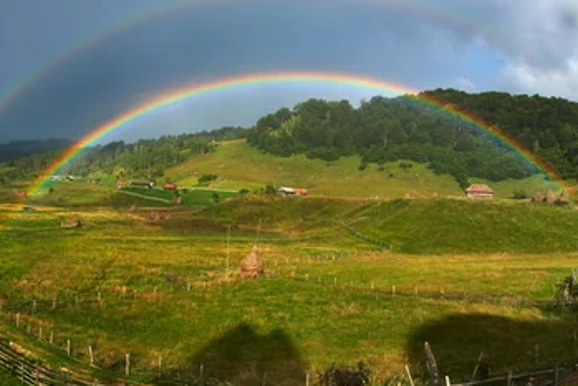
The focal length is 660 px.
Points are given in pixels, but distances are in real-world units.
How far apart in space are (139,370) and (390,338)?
14.9 metres

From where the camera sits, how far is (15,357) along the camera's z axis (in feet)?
110

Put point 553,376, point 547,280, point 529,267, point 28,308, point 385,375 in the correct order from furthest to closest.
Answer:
point 529,267 > point 547,280 > point 28,308 > point 385,375 > point 553,376

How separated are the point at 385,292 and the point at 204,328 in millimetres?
18507

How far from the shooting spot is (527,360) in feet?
114

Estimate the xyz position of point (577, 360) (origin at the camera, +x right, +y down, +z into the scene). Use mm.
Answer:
(13576, 7874, 31069)

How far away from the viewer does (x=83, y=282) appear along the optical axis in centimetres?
6197

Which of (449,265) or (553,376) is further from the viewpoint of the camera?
(449,265)

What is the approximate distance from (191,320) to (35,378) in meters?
14.8

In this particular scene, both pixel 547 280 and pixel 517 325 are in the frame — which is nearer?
pixel 517 325

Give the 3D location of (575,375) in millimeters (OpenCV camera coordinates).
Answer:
(11491, 7299, 26479)

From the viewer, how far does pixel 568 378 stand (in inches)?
1036

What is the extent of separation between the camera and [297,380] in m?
33.9

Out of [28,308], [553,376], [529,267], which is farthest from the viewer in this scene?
[529,267]

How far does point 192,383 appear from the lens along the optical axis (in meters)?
32.5

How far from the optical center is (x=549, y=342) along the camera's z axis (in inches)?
1498

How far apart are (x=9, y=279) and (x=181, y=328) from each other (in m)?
29.4

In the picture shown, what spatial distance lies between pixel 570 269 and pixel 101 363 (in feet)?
170

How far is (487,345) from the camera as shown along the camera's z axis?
3917 centimetres

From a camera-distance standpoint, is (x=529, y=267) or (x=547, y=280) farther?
(x=529, y=267)

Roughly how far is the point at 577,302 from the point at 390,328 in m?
16.8

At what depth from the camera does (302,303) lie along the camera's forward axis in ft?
162

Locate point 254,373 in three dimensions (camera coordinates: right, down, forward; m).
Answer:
(-1.79, 9.41, 35.08)
